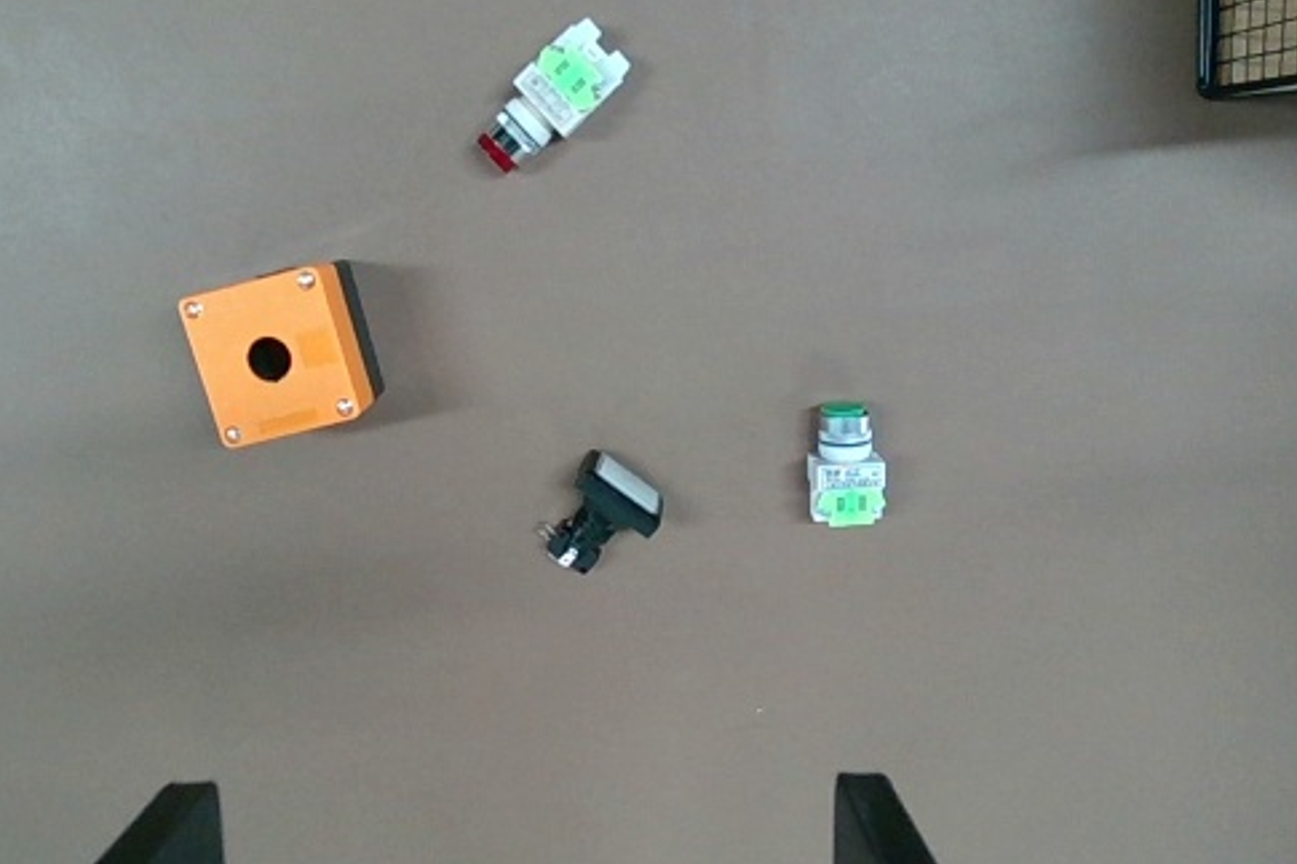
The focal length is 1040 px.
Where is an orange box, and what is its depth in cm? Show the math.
Location: (282, 343)
Opposite edges: (262, 278), (302, 428)
Apparent span = sqrt((302 - 262)**2 + (428 - 278)**2) = 155 px
Real span ~ 7.5 cm
Depth = focal length * real span / apparent span = 1040 * 7.5 / 155 = 50.3 cm
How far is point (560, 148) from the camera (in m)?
0.55
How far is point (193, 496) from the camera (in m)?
0.59
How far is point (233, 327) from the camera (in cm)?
50.2
